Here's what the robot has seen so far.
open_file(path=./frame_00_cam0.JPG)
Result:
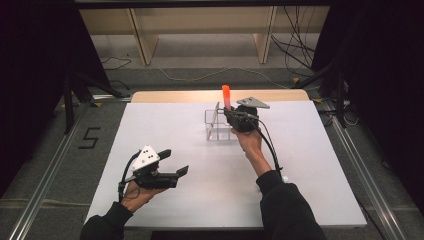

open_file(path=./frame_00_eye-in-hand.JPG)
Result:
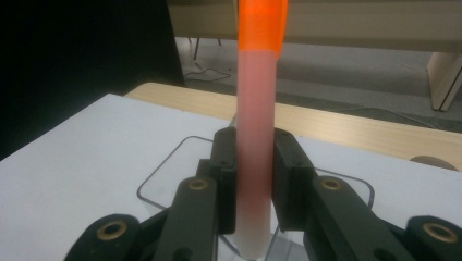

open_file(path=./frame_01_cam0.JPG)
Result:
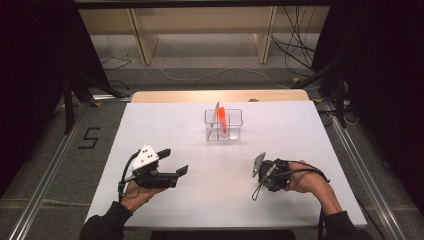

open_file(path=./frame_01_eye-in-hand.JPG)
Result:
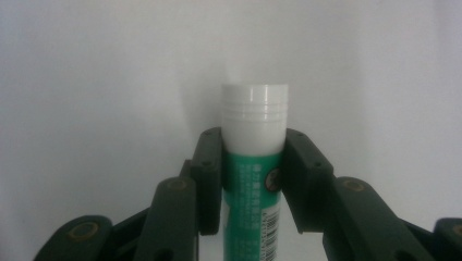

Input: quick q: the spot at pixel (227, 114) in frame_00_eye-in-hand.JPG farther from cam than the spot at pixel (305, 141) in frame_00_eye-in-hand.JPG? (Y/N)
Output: Y
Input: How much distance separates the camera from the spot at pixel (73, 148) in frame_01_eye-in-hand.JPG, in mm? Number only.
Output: 116
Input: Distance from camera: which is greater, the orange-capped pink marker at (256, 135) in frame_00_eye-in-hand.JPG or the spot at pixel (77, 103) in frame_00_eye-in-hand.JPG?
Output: spot at pixel (77, 103) in frame_00_eye-in-hand.JPG
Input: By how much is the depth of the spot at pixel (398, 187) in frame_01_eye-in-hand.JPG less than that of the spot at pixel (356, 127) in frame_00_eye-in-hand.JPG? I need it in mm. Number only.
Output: 178
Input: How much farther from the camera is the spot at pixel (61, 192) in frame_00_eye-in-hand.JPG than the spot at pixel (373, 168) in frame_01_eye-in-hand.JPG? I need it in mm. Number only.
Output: 129
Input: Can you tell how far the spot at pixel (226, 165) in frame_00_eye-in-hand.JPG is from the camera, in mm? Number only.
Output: 74
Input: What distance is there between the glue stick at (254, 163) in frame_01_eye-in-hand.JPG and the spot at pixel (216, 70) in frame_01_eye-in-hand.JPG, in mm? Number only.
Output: 70
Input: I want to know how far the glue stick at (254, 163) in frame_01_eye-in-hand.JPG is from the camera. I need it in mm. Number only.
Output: 74
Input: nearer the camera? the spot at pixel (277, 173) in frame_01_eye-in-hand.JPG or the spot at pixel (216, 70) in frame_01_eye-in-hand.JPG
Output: spot at pixel (277, 173) in frame_01_eye-in-hand.JPG
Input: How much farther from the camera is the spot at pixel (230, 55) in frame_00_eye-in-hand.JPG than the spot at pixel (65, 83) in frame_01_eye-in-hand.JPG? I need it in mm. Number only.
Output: 2250
